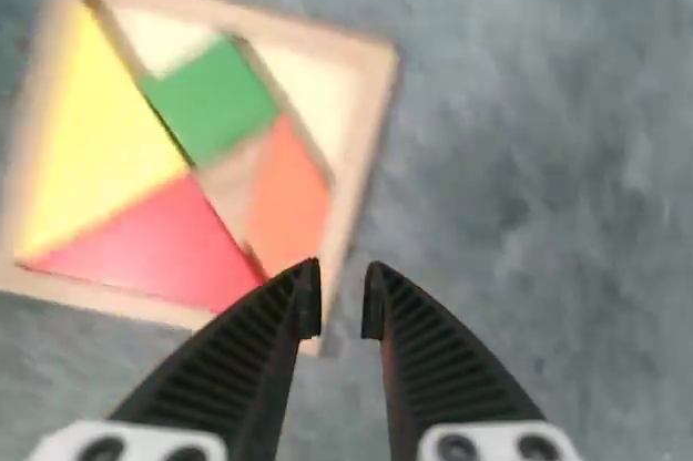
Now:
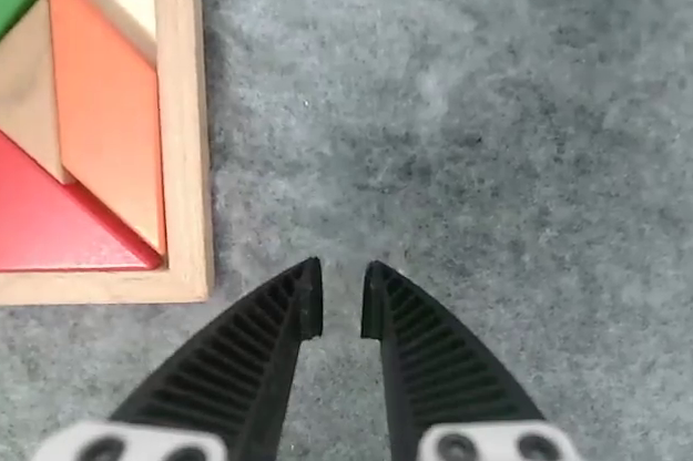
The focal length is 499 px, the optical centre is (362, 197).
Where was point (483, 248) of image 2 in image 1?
[516, 365]
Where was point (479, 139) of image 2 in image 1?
[531, 286]
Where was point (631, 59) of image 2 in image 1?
[647, 257]
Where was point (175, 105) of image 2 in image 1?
[335, 218]
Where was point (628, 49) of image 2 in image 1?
[646, 250]
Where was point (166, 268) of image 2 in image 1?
hidden
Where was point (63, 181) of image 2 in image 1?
[243, 250]
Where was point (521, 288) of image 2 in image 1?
[535, 400]
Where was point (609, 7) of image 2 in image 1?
[640, 219]
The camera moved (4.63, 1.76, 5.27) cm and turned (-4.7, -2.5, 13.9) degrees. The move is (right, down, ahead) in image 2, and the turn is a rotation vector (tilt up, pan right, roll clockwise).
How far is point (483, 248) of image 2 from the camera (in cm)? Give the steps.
In image 1: (516, 365)
Lens distortion: small
With the camera's turn undone = (516, 365) rotated by (4.7, 2.5, -13.9) degrees = (568, 279)
Parallax in x = 568 − 483 = 85 px
Pixels from centre = 568 − 362 = 206 px
Depth = (focal length × move right − pixels from centre × move ahead) / parallax = (499 × 4.63 − 206 × 5.27) / 85 = (2310.37 − 1085.62) / 85 = 1224.75 / 85 = 14.4 cm
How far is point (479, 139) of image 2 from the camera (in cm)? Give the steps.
In image 1: (531, 286)
Lens distortion: small
With the camera's turn undone = (531, 286) rotated by (4.7, 2.5, -13.9) degrees = (566, 200)
Parallax in x = 566 − 479 = 87 px
Pixels from centre = 566 − 362 = 204 px
Depth = (focal length × move right − pixels from centre × move ahead) / parallax = (499 × 4.63 − 204 × 5.27) / 87 = (2310.37 − 1075.08) / 87 = 1235.29 / 87 = 14.2 cm
